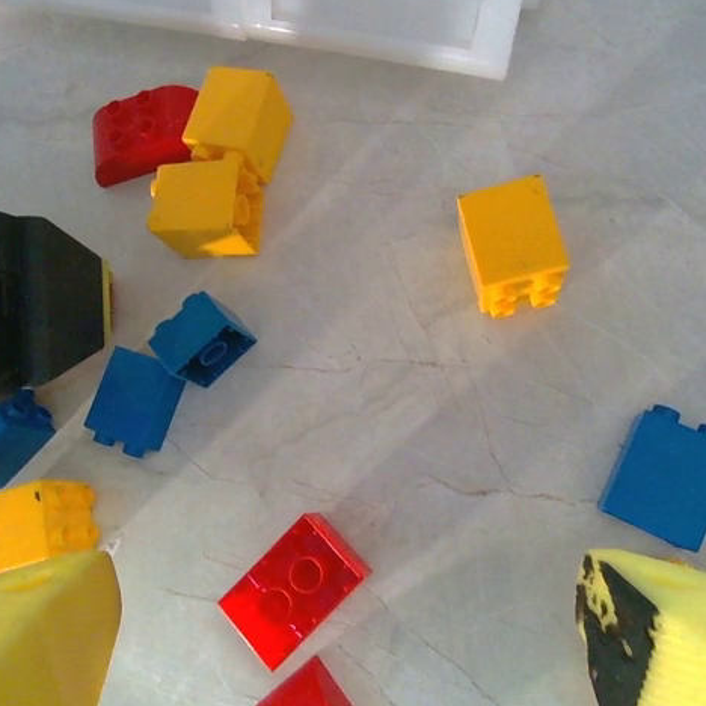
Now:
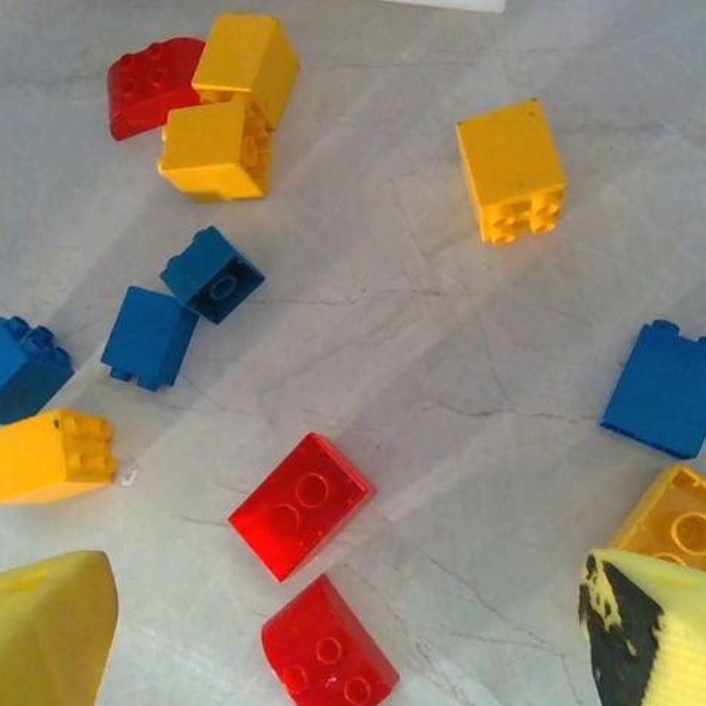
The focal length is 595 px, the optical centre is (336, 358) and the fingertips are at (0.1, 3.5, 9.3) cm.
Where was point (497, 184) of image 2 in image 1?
[499, 263]
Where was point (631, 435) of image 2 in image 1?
[631, 522]
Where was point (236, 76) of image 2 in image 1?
[229, 133]
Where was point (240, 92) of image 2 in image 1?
[233, 150]
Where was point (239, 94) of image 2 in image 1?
[232, 152]
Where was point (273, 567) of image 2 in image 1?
[265, 656]
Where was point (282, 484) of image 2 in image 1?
[275, 567]
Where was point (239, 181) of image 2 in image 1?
[230, 241]
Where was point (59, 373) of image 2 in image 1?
[40, 435]
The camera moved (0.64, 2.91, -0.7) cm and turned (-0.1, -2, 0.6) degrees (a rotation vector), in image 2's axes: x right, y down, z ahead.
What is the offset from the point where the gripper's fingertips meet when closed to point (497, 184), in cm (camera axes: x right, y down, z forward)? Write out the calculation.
Same point in image 1: (499, 263)
Lens distortion: small
With the camera's turn undone = (499, 263) rotated by (0.1, 2, -0.6) degrees = (521, 259)
Shift in y = 259 - 184 = 75 px
Pixels from centre = 259 - 358 = -99 px
Depth = (focal length * move down - pixels from centre * move ahead) / shift = (595 * 2.91 - (-99) * (-0.7)) / 75 = (1731.45 - 69.3) / 75 = 1662.15 / 75 = 22.2 cm
Right of the camera = (x - centre x) * depth / focal length = (497 - 336) * 22.2 / 595 = 6.0 cm
Down from the camera = (y - centre y) * depth / focal length = (184 - 358) * 22.2 / 595 = -6.5 cm
From the fingertips = (right, down, depth) - fingertips = (6.0, -6.5, 22.2) - (0.1, 3.5, 9.3) = (5.9, -10.0, 12.9) cm
Between the fingers? no
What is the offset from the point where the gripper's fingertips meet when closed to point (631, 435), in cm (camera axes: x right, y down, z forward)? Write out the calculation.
Same point in image 1: (631, 522)
Lens distortion: small
With the camera's turn undone = (631, 522) rotated by (0.1, 2, -0.6) degrees = (659, 521)
Shift in y = 521 - 435 = 86 px
Pixels from centre = 521 - 358 = 163 px
Depth = (focal length * move down - pixels from centre * move ahead) / shift = (595 * 2.91 - 163 * (-0.7)) / 86 = (1731.45 - (-114.1)) / 86 = 1845.55 / 86 = 21.5 cm
Right of the camera = (x - centre x) * depth / focal length = (631 - 336) * 21.5 / 595 = 10.7 cm
Down from the camera = (y - centre y) * depth / focal length = (435 - 358) * 21.5 / 595 = 2.8 cm
From the fingertips = (right, down, depth) - fingertips = (10.7, 2.8, 21.5) - (0.1, 3.5, 9.3) = (10.6, -0.7, 12.2) cm
Between the fingers? no
